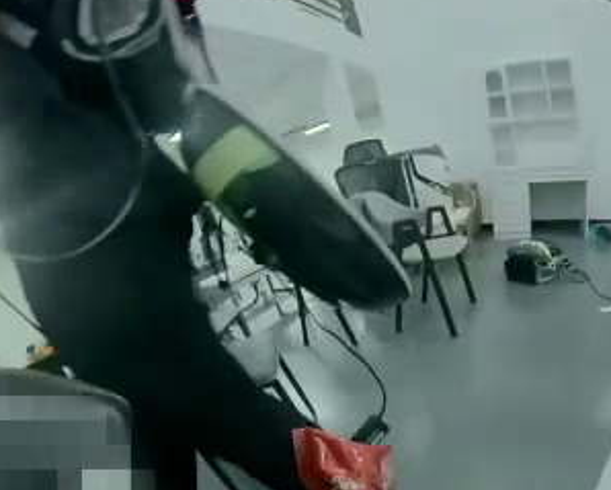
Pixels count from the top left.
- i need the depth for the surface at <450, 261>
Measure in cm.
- The depth is 287 centimeters.
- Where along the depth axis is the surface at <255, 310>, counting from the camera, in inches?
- Maybe 106 inches.
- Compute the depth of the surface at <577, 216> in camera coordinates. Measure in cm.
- 308 centimeters from the camera.
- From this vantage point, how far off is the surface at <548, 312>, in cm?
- Roughly 146 centimeters from the viewpoint.
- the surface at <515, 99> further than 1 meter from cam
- Yes.
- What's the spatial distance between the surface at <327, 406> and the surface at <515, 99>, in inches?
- Around 156 inches, point to point.
